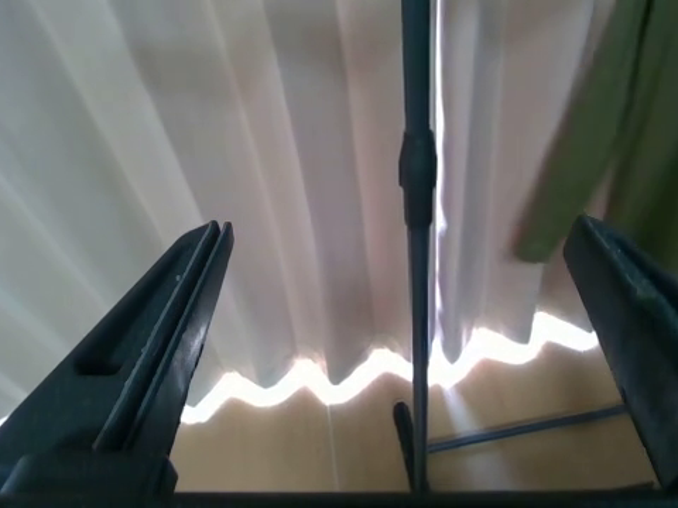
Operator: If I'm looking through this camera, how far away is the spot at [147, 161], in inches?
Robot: 26.8 in.
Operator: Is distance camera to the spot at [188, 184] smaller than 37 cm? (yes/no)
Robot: No.
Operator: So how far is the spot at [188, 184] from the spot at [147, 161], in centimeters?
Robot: 6.3 cm.
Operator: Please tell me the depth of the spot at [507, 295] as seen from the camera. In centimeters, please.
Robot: 96.6 cm.
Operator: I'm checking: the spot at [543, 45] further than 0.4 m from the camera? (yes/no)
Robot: Yes.
